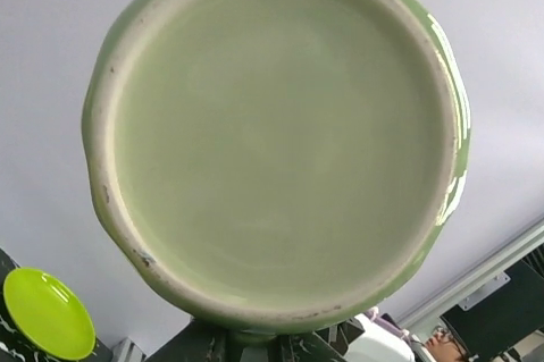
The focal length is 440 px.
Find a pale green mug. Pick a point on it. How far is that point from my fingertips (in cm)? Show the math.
Where the fingertips would meet: pixel (256, 305), depth ≈ 14.9 cm
Pale green mug: pixel (276, 116), depth ≈ 9.0 cm
Ahead = object depth - fingertip depth = 9.0 - 14.9 = -5.9 cm
Right of the fingertips ≈ 0.5 cm
Down from the fingertips ≈ -4.6 cm
Straight-line distance = √(ahead² + right² + down²) = √((-5.9)² + 0.5² + (-4.6)²) = 7.5 cm
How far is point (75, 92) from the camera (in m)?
0.640
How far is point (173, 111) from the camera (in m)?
0.090
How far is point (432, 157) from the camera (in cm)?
8.9
